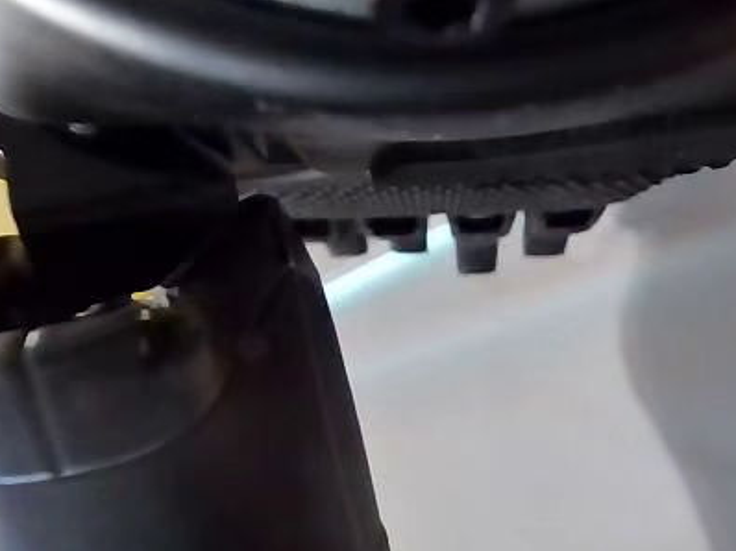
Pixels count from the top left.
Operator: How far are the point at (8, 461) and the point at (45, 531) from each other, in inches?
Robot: 0.4 in
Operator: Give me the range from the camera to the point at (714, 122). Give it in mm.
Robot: 67 mm
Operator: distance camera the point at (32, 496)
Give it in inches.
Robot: 2.4 in
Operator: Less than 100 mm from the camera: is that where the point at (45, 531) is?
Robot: yep
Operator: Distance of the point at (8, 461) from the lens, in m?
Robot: 0.062 m
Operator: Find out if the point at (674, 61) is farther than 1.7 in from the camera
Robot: yep
